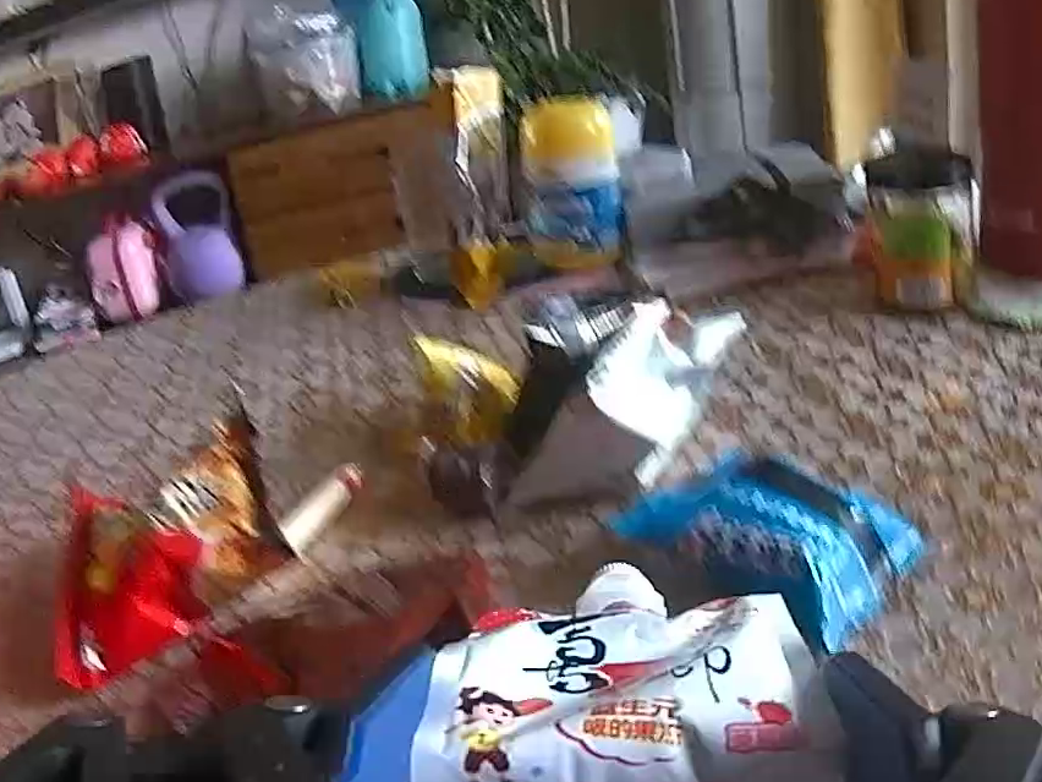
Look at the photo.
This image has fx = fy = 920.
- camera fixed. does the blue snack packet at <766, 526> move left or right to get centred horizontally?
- Left
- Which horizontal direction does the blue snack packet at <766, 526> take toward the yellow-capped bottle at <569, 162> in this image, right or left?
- Left
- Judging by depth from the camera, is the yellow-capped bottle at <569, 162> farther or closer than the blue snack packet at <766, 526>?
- Farther
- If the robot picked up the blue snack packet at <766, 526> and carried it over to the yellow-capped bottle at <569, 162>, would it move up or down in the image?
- Up
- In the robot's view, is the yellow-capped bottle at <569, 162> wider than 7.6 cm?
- No
